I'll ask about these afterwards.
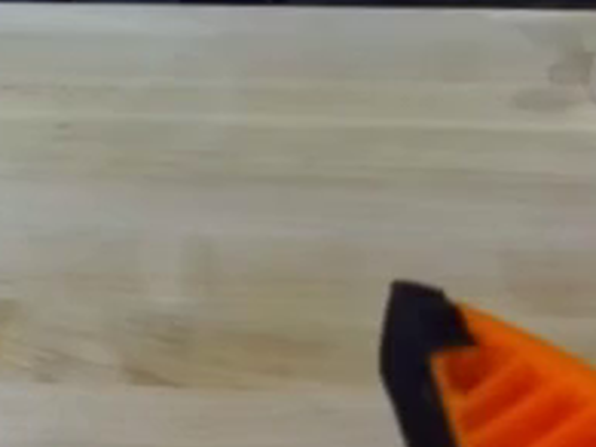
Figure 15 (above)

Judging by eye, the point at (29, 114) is 55.8 centimetres from the camera.
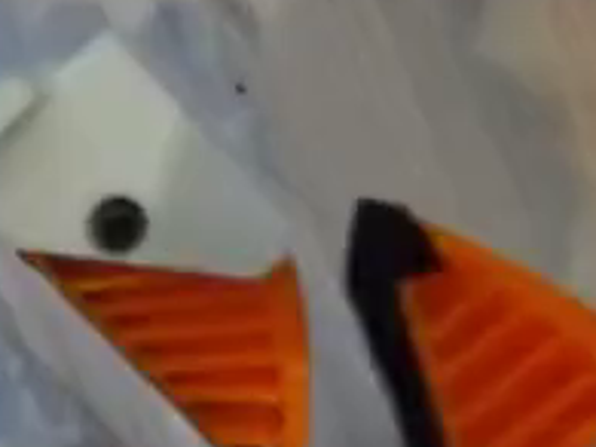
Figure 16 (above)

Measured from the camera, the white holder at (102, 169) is 18.7 centimetres away.
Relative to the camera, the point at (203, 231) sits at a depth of 19.2 centimetres.
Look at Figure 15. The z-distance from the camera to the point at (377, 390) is 42.1 centimetres.
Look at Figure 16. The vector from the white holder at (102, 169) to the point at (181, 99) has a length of 19.1 centimetres.
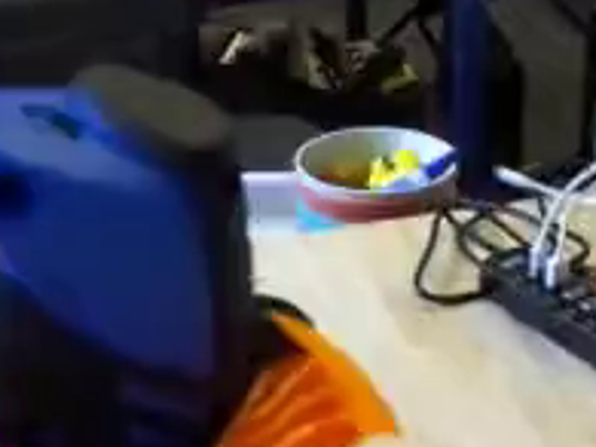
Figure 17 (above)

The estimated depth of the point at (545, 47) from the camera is 369.8 centimetres.
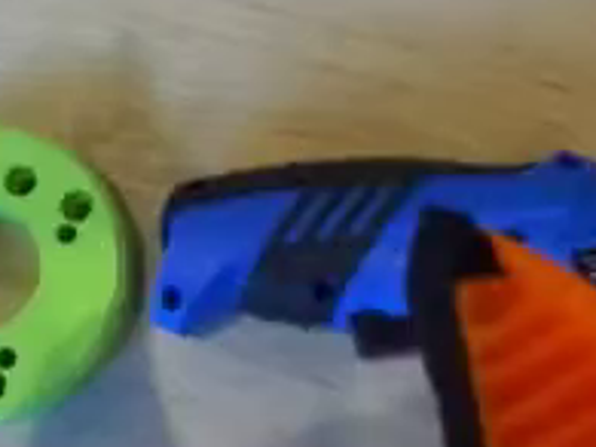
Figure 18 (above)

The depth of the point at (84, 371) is 33.2 centimetres.
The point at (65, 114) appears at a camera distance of 37.4 centimetres.
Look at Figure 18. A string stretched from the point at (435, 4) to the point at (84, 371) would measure 16.7 centimetres.
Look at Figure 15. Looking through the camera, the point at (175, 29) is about 64.6 centimetres away.
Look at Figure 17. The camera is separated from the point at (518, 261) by 90.7 centimetres.
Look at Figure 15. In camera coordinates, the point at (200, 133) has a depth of 55.7 centimetres.
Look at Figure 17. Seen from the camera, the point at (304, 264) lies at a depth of 95.0 centimetres.
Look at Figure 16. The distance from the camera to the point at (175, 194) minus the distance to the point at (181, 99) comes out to -18.5 centimetres.
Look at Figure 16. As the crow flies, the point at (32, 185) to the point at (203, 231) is 3.0 centimetres.
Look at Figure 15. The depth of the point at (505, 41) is 66.2 centimetres.
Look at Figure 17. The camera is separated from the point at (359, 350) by 83.9 centimetres.
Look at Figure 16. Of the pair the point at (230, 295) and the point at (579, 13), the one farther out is the point at (579, 13).
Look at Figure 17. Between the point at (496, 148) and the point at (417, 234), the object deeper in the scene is the point at (496, 148).
